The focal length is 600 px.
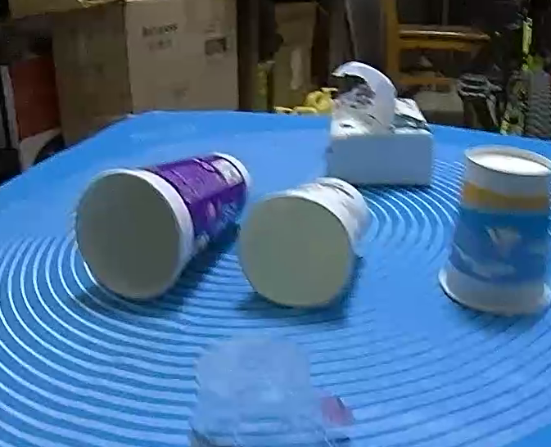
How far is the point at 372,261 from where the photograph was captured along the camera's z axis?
0.406 meters

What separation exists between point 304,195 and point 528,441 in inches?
6.96

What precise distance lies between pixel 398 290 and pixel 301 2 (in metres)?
1.694

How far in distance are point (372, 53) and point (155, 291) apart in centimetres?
227.4

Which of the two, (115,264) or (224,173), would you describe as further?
(224,173)

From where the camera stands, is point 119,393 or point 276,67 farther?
point 276,67

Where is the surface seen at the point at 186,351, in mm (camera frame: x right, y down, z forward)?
(-48, 67, 321)

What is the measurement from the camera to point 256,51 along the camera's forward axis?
5.331ft

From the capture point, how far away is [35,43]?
1.348 metres

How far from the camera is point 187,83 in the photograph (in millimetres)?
1404

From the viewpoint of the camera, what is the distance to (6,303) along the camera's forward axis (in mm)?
390

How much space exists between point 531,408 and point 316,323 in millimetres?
129

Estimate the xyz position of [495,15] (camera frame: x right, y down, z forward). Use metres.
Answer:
(1.115, -1.171, 3.023)

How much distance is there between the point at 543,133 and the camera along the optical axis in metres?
0.859

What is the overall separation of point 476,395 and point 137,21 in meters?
1.149

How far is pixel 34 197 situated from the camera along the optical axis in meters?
0.586

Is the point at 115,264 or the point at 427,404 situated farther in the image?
the point at 115,264

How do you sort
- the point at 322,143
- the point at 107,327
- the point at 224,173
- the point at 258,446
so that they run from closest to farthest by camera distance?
the point at 258,446 → the point at 107,327 → the point at 224,173 → the point at 322,143

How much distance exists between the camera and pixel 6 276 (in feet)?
1.405

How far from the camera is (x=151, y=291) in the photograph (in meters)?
0.368

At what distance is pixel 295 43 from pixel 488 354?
1.719 meters

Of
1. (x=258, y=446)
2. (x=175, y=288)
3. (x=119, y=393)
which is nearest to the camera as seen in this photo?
(x=258, y=446)

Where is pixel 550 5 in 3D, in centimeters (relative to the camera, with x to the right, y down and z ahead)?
(52.3, -46.8, 109.7)
